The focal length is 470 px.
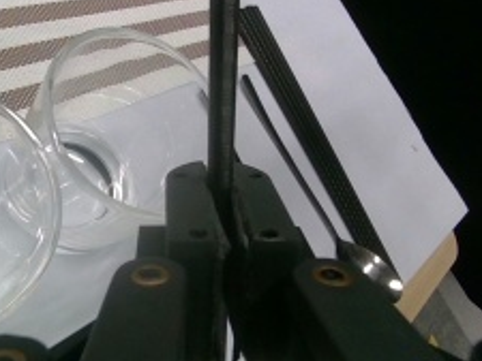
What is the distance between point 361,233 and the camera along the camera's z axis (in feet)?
1.168

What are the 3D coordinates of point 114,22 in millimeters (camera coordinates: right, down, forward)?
(-78, -98, 275)

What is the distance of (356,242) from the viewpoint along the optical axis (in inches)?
13.82

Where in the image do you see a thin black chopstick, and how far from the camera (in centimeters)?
(224,46), 8.9 centimeters

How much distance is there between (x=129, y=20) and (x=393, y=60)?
431 millimetres

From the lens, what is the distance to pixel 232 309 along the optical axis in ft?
0.288

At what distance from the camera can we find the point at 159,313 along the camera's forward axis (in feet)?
0.208

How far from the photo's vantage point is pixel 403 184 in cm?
42.5

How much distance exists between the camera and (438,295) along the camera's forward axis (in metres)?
1.786

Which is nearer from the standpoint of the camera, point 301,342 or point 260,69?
point 301,342

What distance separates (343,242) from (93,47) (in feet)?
0.764

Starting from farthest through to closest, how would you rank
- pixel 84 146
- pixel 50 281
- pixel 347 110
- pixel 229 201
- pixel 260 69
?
pixel 347 110 > pixel 260 69 > pixel 84 146 > pixel 50 281 > pixel 229 201

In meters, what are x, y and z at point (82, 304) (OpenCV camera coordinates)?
(-0.073, 0.057, 0.205)

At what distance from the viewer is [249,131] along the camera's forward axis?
0.321 m

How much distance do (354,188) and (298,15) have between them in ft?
0.526

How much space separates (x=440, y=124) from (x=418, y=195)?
30.4cm

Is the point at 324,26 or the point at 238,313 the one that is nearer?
the point at 238,313

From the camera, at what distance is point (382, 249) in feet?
1.187
